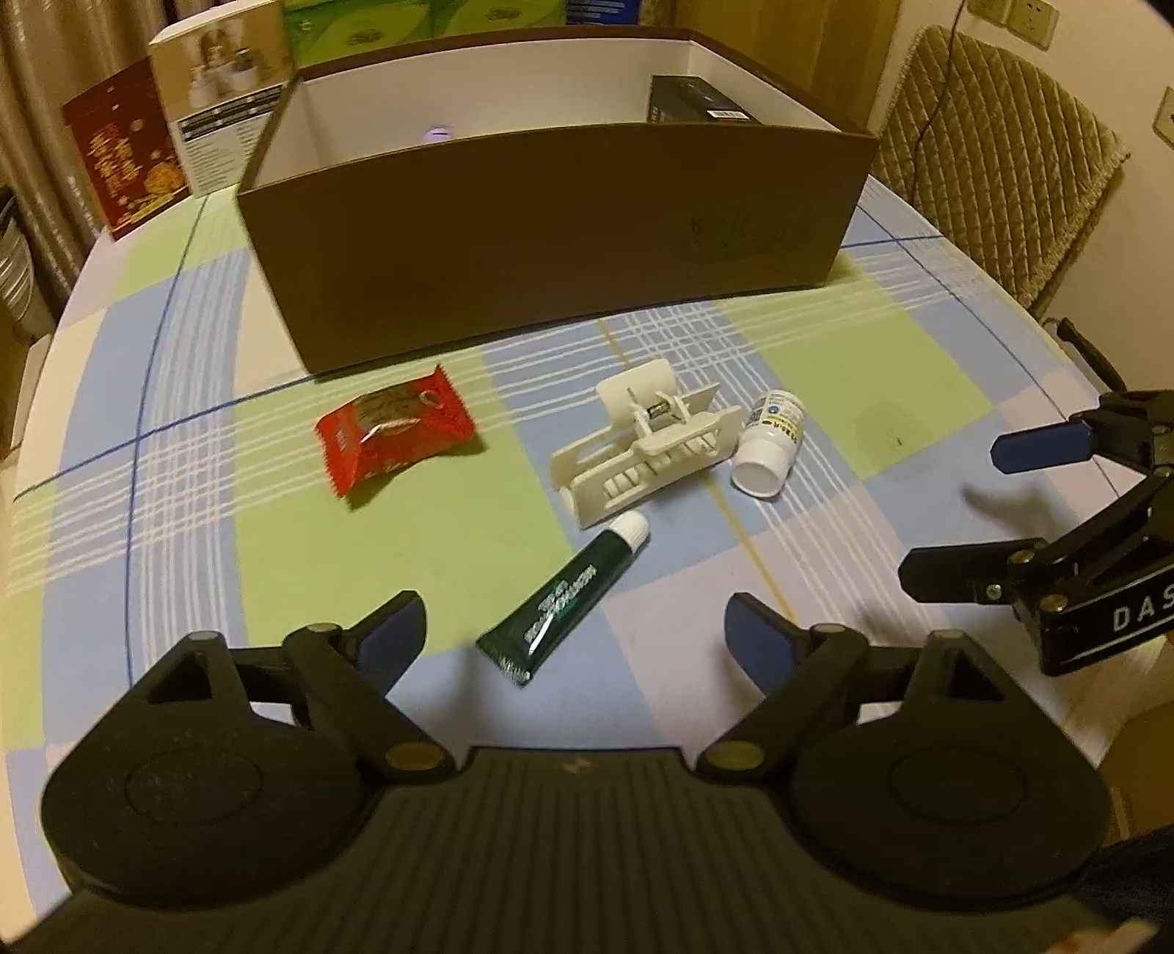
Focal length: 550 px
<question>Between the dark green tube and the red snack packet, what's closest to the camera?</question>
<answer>the dark green tube</answer>
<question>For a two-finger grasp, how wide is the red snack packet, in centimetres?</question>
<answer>3.7 cm</answer>
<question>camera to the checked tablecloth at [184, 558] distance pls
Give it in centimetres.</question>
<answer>21.1 cm</answer>
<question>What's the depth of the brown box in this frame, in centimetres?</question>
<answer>24.5 cm</answer>
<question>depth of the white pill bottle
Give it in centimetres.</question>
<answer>22.6 cm</answer>
